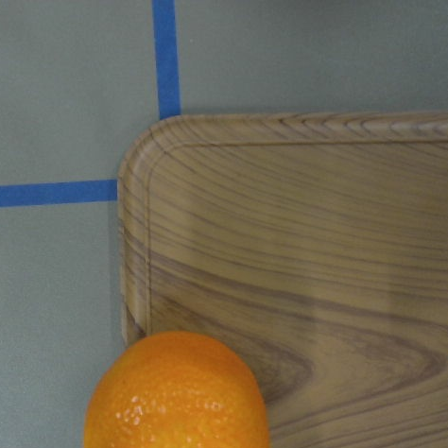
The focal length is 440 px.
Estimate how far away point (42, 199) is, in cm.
20.3
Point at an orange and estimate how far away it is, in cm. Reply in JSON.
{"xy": [180, 394], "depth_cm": 14.8}
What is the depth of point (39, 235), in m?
0.204
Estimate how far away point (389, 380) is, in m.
0.191
